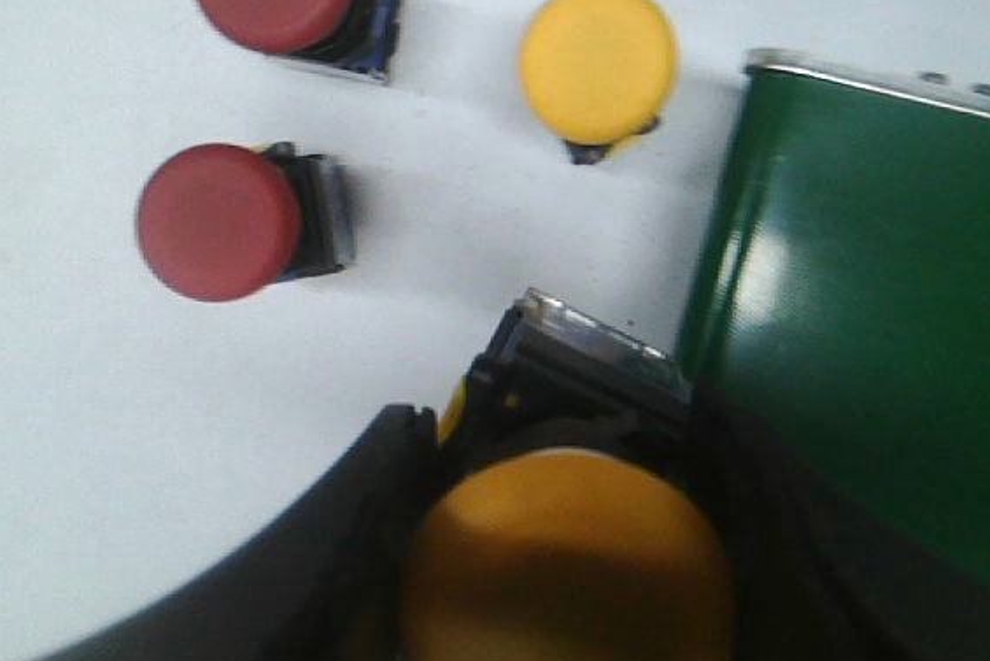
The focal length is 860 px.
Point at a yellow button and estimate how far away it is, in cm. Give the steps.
Position in the image: (598, 55)
Edge pixels: (541, 119), (656, 3)
Apparent size = sqrt((656 - 541)**2 + (119 - 3)**2) = 163 px
Actual size ~ 3.8 cm
Distance = focal length * actual size / apparent size = 860 * 3.8 / 163 = 20.0 cm
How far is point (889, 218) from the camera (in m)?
0.213
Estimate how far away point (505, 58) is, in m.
0.279
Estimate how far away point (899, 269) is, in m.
0.214
